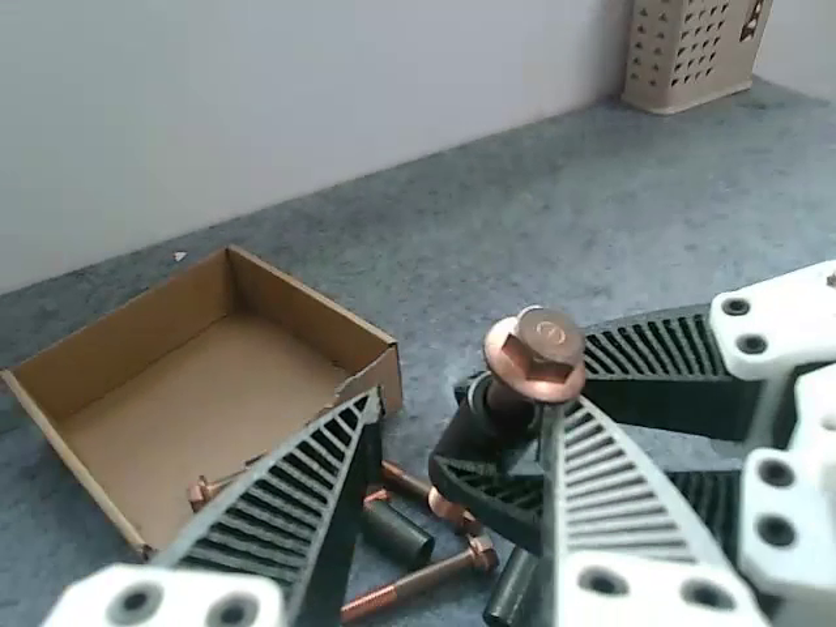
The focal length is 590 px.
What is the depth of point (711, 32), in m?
0.558
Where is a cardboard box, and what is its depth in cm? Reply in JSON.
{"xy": [190, 382], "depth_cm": 33.5}
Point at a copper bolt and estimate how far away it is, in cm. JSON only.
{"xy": [477, 558], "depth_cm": 25.5}
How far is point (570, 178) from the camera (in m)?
0.467
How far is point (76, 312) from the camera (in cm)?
38.5
